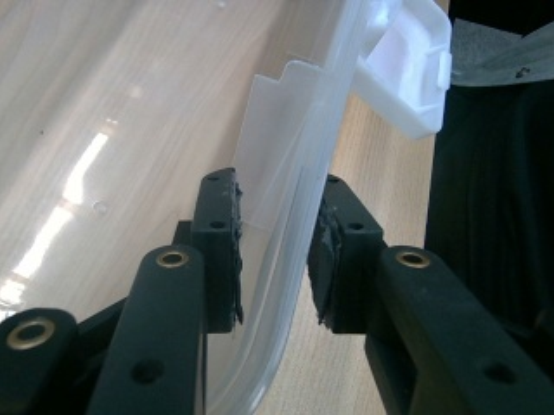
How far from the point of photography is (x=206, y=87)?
21.5cm

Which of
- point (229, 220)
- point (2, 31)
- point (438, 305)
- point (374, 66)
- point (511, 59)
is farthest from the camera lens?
point (511, 59)

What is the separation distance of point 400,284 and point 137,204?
13.8 centimetres

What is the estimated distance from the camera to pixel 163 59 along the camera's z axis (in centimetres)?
21.6

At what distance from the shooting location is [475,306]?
6.4 centimetres

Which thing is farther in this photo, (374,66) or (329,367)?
(329,367)

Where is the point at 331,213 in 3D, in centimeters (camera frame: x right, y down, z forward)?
(1.3, 0.1, 9.0)

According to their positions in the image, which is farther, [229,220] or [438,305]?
[229,220]

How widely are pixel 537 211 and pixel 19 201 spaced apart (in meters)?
0.267

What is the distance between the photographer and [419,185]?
222mm

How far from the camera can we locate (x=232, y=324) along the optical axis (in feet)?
0.278

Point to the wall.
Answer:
(283, 260)

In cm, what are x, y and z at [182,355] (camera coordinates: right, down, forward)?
(-1.4, 2.1, 5.2)

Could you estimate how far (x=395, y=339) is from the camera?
0.076m

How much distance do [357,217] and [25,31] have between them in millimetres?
224

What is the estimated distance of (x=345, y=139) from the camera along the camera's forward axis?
0.734ft

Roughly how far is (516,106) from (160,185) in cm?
25.4

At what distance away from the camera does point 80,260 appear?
15.7 centimetres
